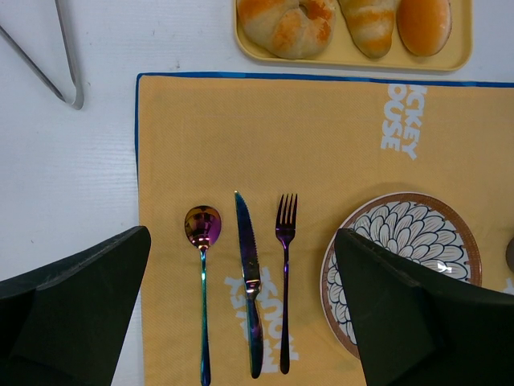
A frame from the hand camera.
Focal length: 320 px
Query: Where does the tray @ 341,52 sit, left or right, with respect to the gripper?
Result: right
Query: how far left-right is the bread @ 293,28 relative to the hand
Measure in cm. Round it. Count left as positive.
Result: -5
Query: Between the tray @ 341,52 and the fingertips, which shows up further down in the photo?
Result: the fingertips
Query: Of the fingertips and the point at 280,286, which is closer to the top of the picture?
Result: the fingertips
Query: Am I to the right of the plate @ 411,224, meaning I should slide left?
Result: no
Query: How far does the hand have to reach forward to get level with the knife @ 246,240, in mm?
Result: 108
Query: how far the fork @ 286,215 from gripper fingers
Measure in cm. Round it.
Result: 22
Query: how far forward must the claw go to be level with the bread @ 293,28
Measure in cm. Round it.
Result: 26
